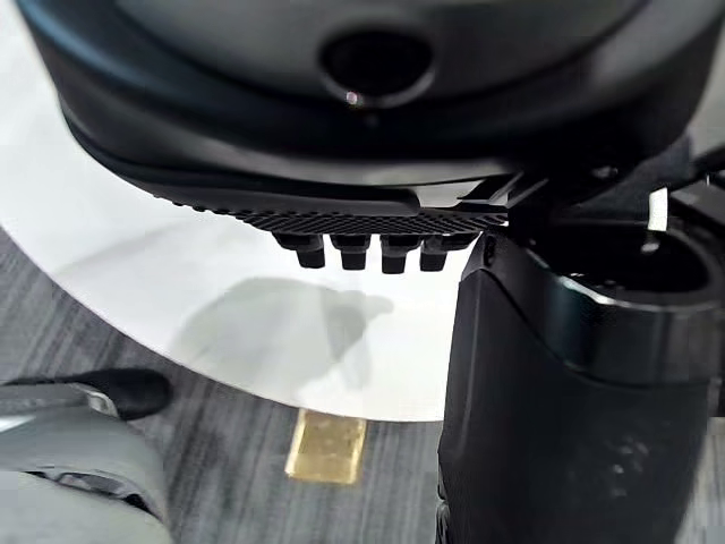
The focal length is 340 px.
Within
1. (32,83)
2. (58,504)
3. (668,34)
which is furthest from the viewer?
(32,83)

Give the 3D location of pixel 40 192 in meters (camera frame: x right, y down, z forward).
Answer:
(-0.210, -0.061, 0.210)

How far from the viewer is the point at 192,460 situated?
0.601 m

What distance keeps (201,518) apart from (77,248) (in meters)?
0.582

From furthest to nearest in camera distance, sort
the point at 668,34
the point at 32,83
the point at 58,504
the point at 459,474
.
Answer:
the point at 32,83, the point at 58,504, the point at 459,474, the point at 668,34

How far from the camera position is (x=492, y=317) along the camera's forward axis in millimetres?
61

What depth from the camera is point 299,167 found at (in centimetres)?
5.3

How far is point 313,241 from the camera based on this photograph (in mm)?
119

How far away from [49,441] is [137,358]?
475 mm

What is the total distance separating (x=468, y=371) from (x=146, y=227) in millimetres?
242

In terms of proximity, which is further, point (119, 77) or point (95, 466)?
point (95, 466)

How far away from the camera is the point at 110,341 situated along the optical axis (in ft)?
1.893

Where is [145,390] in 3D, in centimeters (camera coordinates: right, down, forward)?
(-37.7, 16.3, 55.6)

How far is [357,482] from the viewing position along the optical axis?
0.690 metres

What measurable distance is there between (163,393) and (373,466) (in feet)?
1.384

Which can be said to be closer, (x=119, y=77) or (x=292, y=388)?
(x=119, y=77)

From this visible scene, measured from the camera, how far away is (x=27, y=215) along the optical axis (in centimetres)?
20.6

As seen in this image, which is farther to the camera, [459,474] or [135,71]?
[459,474]

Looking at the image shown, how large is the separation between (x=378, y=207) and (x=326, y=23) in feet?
0.112

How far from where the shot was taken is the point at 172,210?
234 mm

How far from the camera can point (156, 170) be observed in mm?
55

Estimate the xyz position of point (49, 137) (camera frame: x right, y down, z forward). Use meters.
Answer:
(-0.210, -0.098, 0.214)

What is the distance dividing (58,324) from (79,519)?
0.552m
